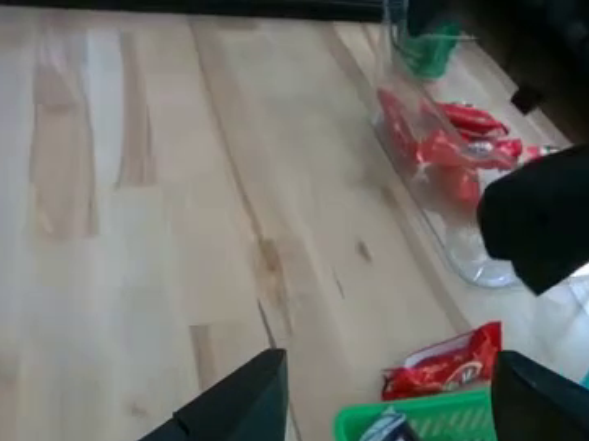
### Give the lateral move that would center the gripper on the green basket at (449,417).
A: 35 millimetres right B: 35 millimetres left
A: 35 millimetres right

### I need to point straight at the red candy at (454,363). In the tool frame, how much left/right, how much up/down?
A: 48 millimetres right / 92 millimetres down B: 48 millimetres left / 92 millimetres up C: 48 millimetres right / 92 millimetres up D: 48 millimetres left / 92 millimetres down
A: 48 millimetres right / 92 millimetres down

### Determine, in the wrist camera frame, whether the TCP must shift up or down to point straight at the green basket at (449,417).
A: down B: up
A: down

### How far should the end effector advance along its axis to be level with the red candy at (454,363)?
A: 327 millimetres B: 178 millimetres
B: 178 millimetres

